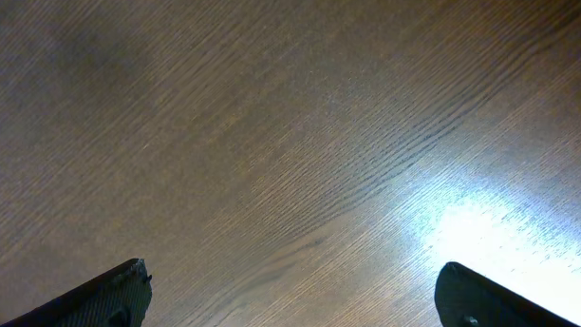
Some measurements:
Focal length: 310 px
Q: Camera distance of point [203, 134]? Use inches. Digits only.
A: 10.5
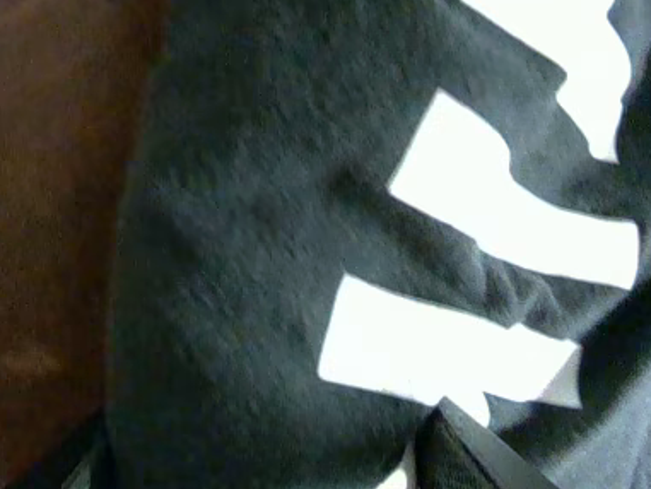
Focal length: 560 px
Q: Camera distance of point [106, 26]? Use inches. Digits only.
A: 3.6
